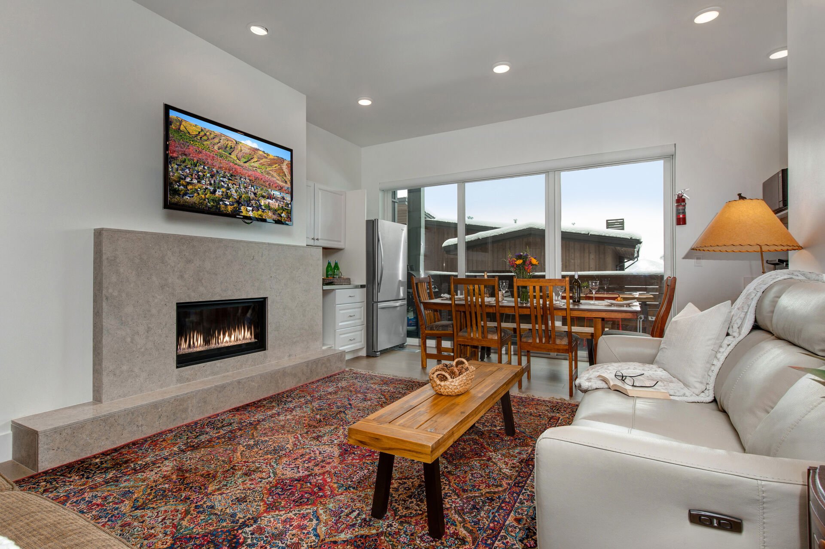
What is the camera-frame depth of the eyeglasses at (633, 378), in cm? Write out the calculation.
Edge pixels: (614, 376), (658, 381)
Physical span across the view ≈ 21.6 cm
Span in pixels = √((658 - 614)² + (381 - 376)²) = 44 px
Focal length ≈ 410 px
Distance from the camera = focal length × physical span / span in pixels = 410 × 21.6 / 44 = 201.3 cm
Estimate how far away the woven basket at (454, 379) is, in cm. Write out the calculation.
Edge pixels: (428, 376), (474, 376)
Physical span across the view ≈ 22.5 cm
Span in pixels = 474 - 428 = 46 px
Distance from the camera = focal length × physical span / span in pixels = 410 × 22.5 / 46 = 200.5 cm
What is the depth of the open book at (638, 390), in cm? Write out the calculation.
Edge pixels: (598, 376), (669, 394)
Physical span across the view ≈ 33.5 cm
Span in pixels = √((669 - 598)² + (394 - 376)²) = 73 px
Distance from the camera = focal length × physical span / span in pixels = 410 × 33.5 / 73 = 188.2 cm
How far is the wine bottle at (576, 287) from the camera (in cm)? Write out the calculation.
Edge pixels: (575, 271), (577, 303)
Physical span across the view ≈ 29.8 cm
Span in pixels = √((577 - 575)² + (303 - 271)²) = 32 px
Distance from the camera = focal length × physical span / span in pixels = 410 × 29.8 / 32 = 381.8 cm
